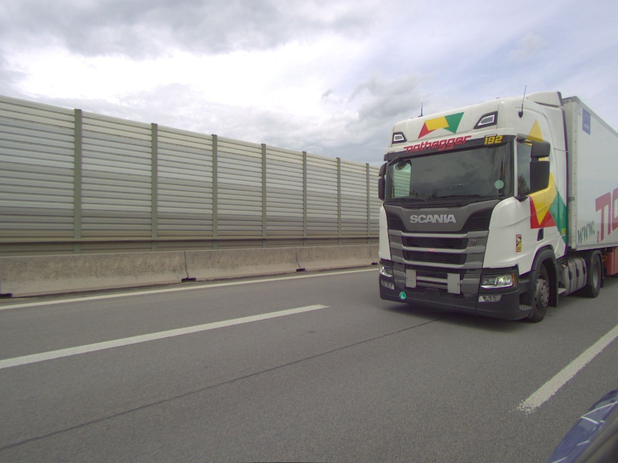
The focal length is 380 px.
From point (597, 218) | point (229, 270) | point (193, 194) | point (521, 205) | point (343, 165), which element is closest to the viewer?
point (521, 205)

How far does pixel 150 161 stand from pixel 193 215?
1970 mm

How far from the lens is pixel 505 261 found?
234 inches

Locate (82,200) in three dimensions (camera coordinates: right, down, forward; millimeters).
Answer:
(-5825, -778, 9475)

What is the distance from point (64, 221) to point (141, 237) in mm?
1929

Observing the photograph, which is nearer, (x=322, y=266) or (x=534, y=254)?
(x=534, y=254)

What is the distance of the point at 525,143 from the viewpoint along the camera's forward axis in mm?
6152

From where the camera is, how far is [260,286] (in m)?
9.58

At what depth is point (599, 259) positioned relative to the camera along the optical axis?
8.84 m

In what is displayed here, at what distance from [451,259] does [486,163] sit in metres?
2.65

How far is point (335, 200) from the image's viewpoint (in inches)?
637

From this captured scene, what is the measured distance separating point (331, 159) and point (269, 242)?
4653 millimetres

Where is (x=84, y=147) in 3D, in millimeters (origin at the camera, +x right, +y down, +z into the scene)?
(-5813, -2108, 9573)

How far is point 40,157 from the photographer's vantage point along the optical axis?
890cm

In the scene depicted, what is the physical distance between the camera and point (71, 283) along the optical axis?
8025mm

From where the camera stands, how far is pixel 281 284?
9975 mm

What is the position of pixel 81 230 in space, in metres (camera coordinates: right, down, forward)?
(-5.84, -0.03, 9.50)

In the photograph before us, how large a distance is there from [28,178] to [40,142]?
0.89 m

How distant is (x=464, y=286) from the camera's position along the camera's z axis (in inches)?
251

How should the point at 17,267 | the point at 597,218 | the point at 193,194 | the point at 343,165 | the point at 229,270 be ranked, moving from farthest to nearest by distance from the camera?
the point at 343,165, the point at 193,194, the point at 229,270, the point at 597,218, the point at 17,267

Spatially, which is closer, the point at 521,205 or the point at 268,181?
the point at 521,205

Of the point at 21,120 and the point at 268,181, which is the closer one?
the point at 21,120

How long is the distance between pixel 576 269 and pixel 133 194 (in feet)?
35.4
